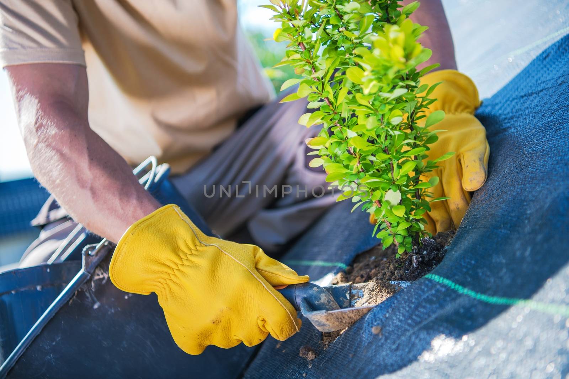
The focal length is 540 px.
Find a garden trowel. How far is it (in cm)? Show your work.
Position in the image: (331, 303)
Endpoints: (290, 303), (407, 283)
Span in the image = sqrt((407 - 290)**2 + (303 - 283)**2) = 119 px
Real span ~ 11.0 cm
Depth = focal length * real span / span in the image = 540 * 11.0 / 119 = 49.9 cm
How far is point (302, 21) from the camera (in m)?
0.47
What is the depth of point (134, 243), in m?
0.52
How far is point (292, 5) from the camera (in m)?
0.48
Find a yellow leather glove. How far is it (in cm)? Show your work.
Position in the image: (204, 282)
Endpoints: (119, 241), (298, 328)
Span in the image = sqrt((298 - 119)**2 + (328 - 241)**2) = 199 px
Real span ~ 19.6 cm
Depth = focal length * real span / span in the image = 540 * 19.6 / 199 = 53.2 cm
